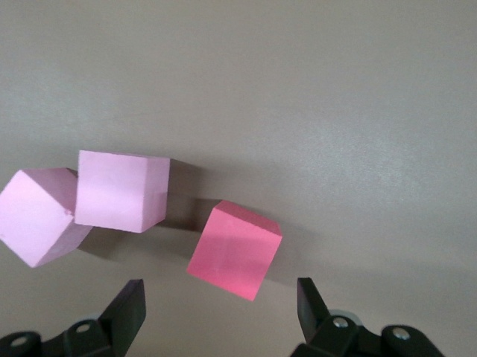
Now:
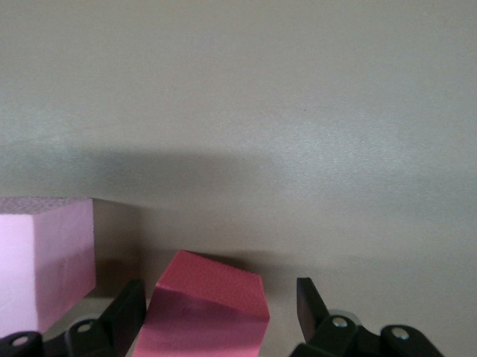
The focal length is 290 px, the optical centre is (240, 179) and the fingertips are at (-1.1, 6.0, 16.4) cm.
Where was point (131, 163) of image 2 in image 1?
[198, 137]
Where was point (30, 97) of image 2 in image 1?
[137, 86]
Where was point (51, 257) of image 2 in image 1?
[150, 188]
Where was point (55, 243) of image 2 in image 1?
[152, 180]
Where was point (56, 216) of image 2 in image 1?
[155, 162]
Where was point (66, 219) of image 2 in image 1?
[158, 166]
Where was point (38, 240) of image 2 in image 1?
[147, 174]
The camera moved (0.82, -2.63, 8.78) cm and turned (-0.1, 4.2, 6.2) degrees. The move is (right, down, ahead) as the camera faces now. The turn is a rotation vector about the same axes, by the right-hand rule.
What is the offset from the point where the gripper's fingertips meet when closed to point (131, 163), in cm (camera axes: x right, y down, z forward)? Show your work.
Match in image 1: (198, 137)
Lens distortion: small
Corrected for the turn = (198, 137) rotated by (0.1, -4.2, -6.2) degrees = (172, 142)
Parallax in x = 172 - 131 = 41 px
Pixels from centre = 172 - 240 = -68 px
Depth = (focal length * move right - pixels from centre * move ahead) / parallax = (290 * 0.82 - (-68) * 8.78) / 41 = (237.8 - (-597.04)) / 41 = 834.84 / 41 = 20.4 cm
Right of the camera = (x - centre x) * depth / focal length = (131 - 240) * 20.4 / 290 = -7.7 cm
Down from the camera = (y - centre y) * depth / focal length = (163 - 179) * 20.4 / 290 = -1.1 cm
Offset = (right, down, depth) - fingertips = (-7.7, -1.1, 20.4) - (-1.1, 6.0, 16.4) = (-6.6, -7.1, 4.0) cm
Between the fingers? no
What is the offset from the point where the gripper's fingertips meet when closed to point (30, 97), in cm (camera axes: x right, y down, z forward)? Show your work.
Match in image 1: (137, 86)
Lens distortion: small
Corrected for the turn = (137, 86) rotated by (0.1, -4.2, -6.2) degrees = (102, 96)
Parallax in x = 102 - 30 = 72 px
Pixels from centre = 102 - 240 = -138 px
Depth = (focal length * move right - pixels from centre * move ahead) / parallax = (290 * 0.82 - (-138) * 8.78) / 72 = (237.8 - (-1211.64)) / 72 = 1449.44 / 72 = 20.1 cm
Right of the camera: about -14.7 cm
Down from the camera: about -5.8 cm
Offset = (right, down, depth) - fingertips = (-14.7, -5.8, 20.1) - (-1.1, 6.0, 16.4) = (-13.6, -11.8, 3.7) cm
Between the fingers? no
